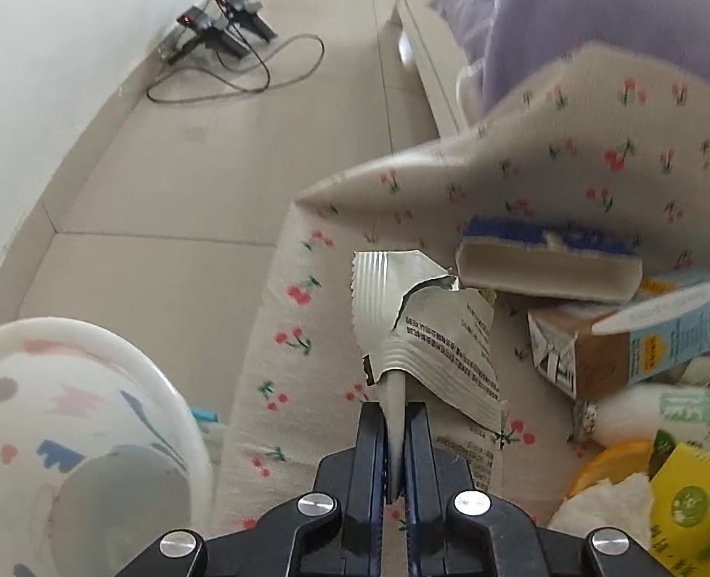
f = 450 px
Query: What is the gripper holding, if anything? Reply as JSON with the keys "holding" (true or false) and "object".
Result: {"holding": true, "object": "torn wrapper"}
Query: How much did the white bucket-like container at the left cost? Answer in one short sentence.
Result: The photo can't tell me what the container cost.
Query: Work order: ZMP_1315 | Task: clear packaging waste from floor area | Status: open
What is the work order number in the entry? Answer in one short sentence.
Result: The work order number is ZMP_1315.
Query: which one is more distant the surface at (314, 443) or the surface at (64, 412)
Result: surface at (64, 412)
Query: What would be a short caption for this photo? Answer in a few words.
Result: Gripper picking up litter indoors
